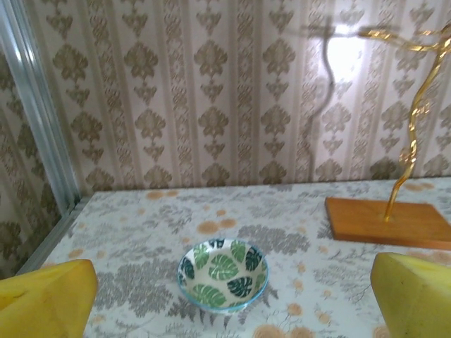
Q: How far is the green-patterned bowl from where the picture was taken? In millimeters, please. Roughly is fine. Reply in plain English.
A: The green-patterned bowl appears at a camera distance of 415 mm.
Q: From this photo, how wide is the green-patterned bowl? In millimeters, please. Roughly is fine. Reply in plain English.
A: From the image, the width of the green-patterned bowl is estimated at 119 mm.
